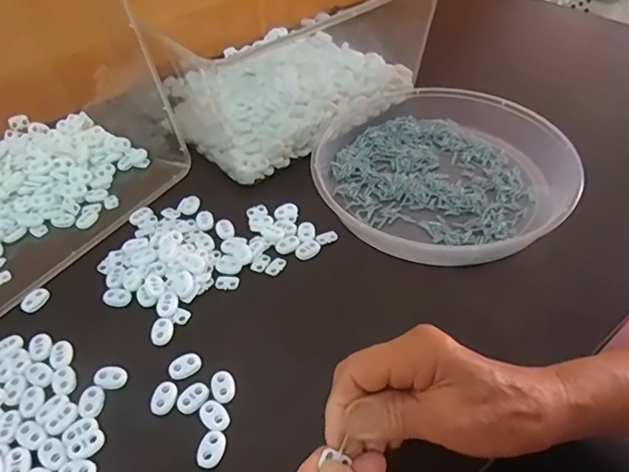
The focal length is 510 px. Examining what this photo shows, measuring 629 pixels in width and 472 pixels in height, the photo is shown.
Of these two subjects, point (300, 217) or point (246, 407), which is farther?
point (300, 217)

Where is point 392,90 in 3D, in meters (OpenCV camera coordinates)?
(0.088, -0.164, 0.568)

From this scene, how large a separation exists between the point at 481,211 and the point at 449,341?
8.98 inches

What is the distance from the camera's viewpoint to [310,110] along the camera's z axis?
0.518 m

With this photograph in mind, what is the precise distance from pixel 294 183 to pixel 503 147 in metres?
0.221

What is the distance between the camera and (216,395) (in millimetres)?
344

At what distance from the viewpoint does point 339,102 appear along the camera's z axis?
0.533 meters

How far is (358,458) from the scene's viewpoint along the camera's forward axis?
0.276m

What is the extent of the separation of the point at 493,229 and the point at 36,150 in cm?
44.7

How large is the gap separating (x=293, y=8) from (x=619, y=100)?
0.546 meters

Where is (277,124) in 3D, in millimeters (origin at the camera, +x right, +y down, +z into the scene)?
(-37, -113, 513)

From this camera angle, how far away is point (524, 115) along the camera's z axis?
20.23 inches

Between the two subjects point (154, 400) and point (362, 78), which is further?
point (362, 78)

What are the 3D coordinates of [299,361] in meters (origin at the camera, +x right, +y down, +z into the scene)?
(-0.011, 0.089, 0.359)

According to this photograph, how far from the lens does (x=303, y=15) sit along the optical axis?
0.790m

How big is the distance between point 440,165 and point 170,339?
30.6 cm

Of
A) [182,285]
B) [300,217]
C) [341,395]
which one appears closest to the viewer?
[341,395]

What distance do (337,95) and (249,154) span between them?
0.378 ft

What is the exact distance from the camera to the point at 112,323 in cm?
39.5

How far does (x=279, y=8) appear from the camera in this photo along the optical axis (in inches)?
29.42

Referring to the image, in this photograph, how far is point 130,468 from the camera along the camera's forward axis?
12.78 inches

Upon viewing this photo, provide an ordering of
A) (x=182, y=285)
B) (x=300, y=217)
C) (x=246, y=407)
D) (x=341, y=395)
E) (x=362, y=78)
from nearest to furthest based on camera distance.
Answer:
(x=341, y=395), (x=246, y=407), (x=182, y=285), (x=300, y=217), (x=362, y=78)

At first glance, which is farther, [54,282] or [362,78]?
[362,78]
